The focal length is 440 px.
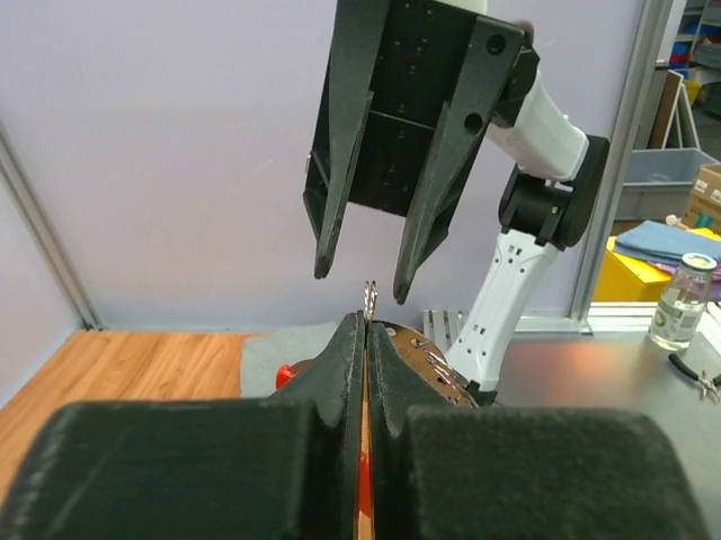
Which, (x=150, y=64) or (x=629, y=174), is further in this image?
(x=629, y=174)

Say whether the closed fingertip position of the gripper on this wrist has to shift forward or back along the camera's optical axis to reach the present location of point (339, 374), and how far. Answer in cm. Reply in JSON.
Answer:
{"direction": "back", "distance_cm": 5.5}

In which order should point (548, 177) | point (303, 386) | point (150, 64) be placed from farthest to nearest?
point (150, 64)
point (548, 177)
point (303, 386)

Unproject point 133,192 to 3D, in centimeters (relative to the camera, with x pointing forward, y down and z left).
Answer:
(79.1, -14.7, 42.4)

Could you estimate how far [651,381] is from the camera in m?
0.71

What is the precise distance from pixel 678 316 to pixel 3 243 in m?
1.17

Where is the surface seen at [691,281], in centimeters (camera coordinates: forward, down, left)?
(69.9, 1.3, -52.0)

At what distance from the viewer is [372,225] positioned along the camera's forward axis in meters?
0.79

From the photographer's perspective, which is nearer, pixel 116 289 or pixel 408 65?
pixel 408 65

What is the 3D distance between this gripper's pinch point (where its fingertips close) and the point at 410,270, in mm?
37

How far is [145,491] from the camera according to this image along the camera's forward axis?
31 millimetres

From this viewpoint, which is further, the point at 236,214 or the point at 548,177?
the point at 236,214

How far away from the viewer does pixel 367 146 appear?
222mm

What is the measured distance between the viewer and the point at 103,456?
3.2cm

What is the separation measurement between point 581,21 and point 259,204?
22.35 inches

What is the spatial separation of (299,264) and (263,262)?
2.77 inches

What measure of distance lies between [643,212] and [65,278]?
211.2 cm

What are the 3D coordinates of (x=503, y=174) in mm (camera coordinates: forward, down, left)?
(739, -167, -228)

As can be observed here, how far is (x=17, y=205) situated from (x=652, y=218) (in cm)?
220.9

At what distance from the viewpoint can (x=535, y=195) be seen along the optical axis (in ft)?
1.67

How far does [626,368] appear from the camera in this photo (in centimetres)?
74.0

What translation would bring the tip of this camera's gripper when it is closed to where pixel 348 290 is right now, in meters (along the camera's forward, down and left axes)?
(0.725, 0.015, 0.036)

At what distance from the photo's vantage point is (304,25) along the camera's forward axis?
62.9 centimetres

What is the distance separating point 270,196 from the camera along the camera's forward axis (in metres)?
0.78

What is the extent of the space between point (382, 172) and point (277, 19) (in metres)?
0.53

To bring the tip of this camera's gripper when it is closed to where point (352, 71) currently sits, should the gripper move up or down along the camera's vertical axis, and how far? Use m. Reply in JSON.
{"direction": "up", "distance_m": 0.103}

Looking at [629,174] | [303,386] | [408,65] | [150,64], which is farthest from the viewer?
[629,174]
